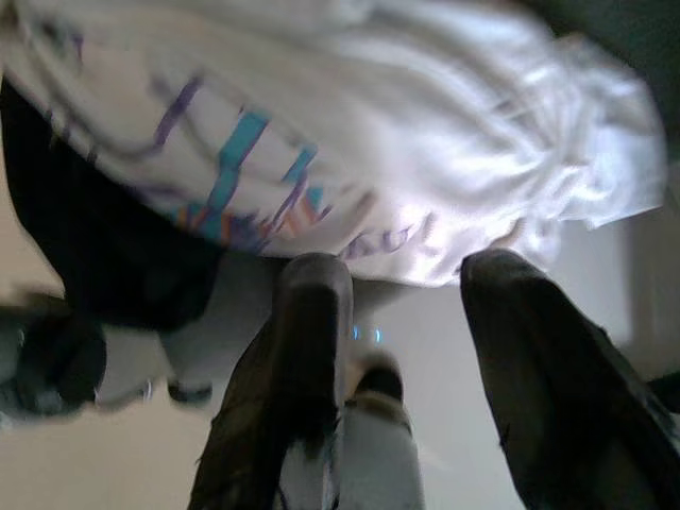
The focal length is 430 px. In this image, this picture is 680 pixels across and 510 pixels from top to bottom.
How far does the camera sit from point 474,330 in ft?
0.308

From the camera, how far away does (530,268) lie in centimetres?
8.2

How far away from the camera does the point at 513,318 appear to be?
0.241ft

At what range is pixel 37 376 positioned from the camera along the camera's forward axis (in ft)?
0.853

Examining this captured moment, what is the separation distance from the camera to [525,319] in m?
0.071

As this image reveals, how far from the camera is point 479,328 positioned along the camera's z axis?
0.089 m

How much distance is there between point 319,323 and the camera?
70mm
